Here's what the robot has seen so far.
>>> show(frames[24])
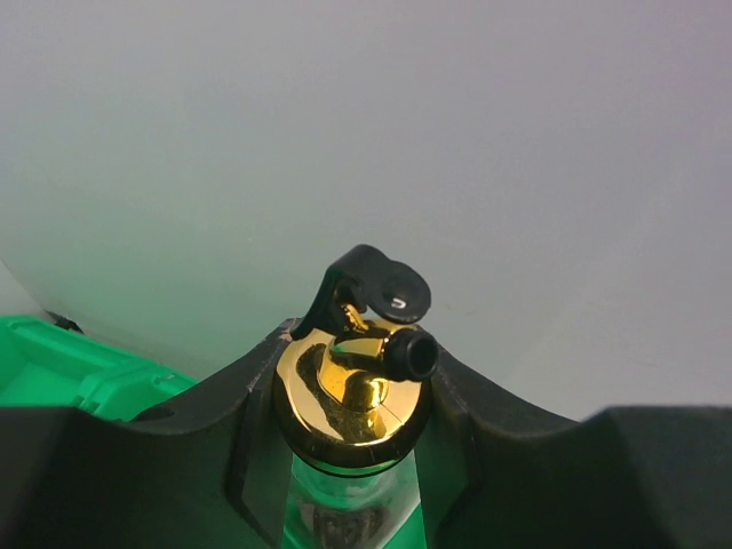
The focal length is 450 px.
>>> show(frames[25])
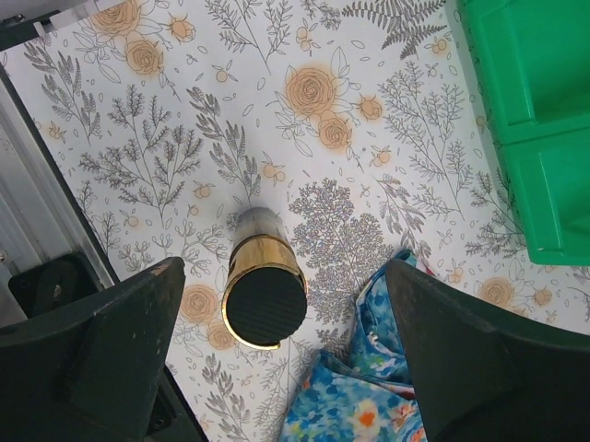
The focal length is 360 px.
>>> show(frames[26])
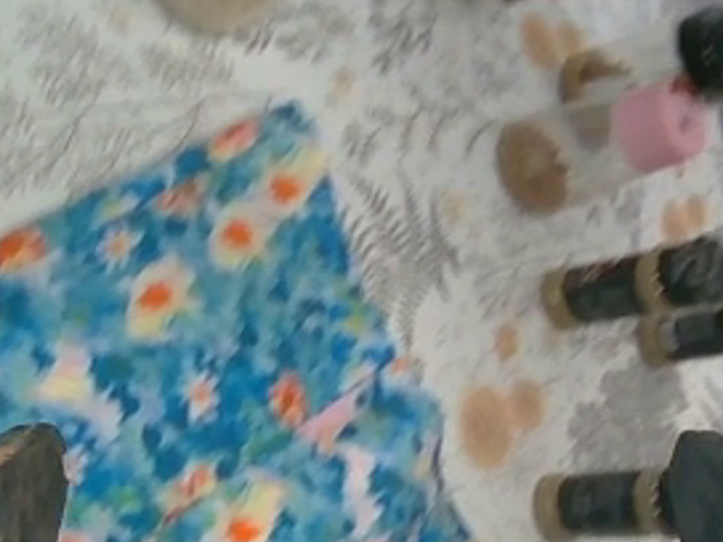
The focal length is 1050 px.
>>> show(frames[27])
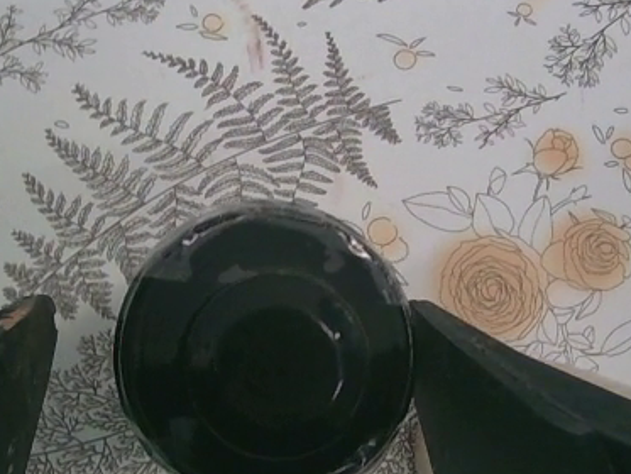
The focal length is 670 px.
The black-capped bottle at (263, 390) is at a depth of 106 mm.
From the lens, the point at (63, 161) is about 229 mm away.
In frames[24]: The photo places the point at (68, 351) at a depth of 327 mm.
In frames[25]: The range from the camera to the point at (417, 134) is 332 mm.
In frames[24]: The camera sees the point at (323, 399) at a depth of 102 mm.
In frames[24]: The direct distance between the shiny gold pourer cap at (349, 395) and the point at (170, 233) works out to 184 mm.
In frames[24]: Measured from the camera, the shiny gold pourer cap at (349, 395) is 102 mm away.
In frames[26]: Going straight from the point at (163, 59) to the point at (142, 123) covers 34 mm.
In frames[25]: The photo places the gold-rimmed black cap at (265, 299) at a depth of 165 mm.
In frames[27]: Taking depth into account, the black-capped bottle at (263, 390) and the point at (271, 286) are 17 mm apart.
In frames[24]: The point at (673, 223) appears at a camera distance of 155 mm.
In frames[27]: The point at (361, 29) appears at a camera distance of 254 mm.
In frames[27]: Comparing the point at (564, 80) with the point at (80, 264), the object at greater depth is the point at (564, 80).
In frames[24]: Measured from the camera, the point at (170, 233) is 247 mm away.
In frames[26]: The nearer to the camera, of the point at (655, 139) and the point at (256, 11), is the point at (256, 11).
